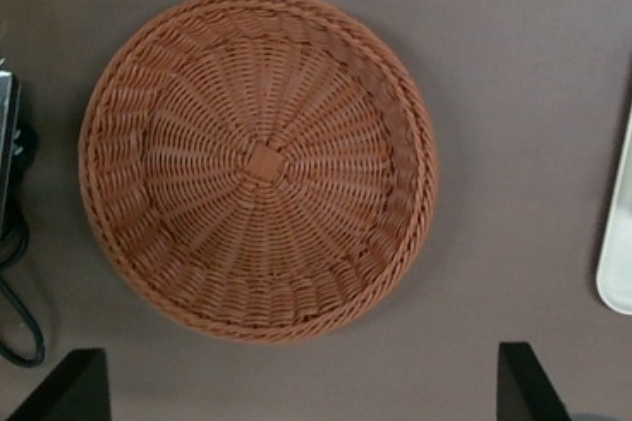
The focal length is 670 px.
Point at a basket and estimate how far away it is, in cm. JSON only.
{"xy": [258, 148], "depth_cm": 58.5}
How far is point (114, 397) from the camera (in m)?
0.636
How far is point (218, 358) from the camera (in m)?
0.629
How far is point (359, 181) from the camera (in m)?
0.588
